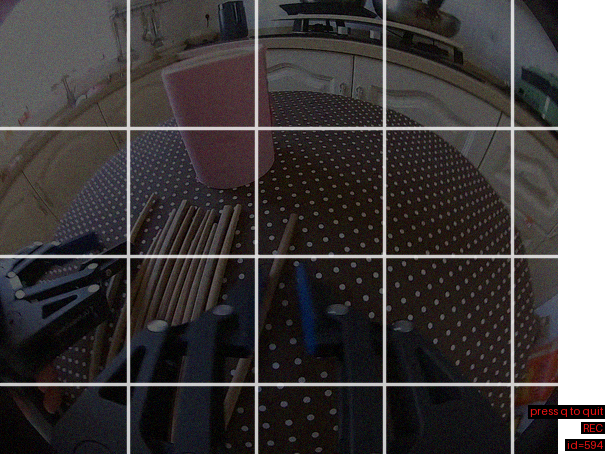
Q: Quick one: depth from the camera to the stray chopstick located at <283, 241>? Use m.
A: 0.145 metres
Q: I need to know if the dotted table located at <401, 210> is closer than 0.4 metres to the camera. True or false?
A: True
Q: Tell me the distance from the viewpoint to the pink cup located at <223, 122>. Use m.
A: 0.138 metres
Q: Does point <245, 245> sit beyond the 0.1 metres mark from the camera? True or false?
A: True
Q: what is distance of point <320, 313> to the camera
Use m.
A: 0.077 metres
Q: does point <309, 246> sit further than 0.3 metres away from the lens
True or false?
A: False
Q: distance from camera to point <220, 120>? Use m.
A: 0.136 metres
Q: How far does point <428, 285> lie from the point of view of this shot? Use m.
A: 0.116 metres
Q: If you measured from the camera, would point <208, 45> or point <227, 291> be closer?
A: Point <227, 291>
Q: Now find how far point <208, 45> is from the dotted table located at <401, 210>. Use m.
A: 0.975 metres
